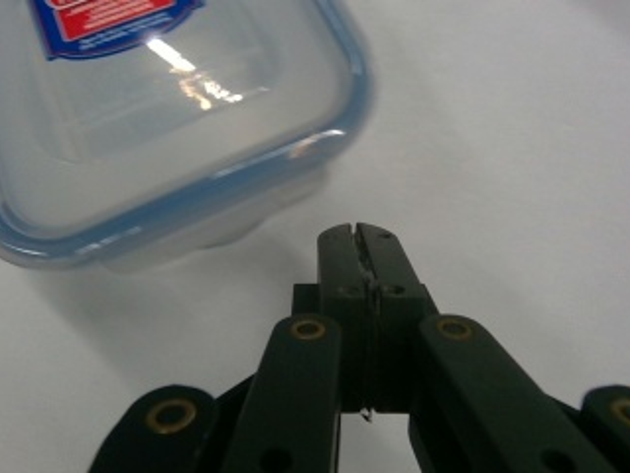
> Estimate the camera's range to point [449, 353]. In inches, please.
2.6 inches
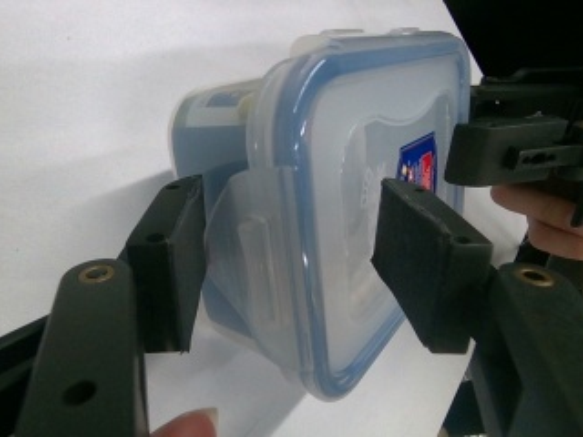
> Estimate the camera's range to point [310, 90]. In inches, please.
3.3 inches
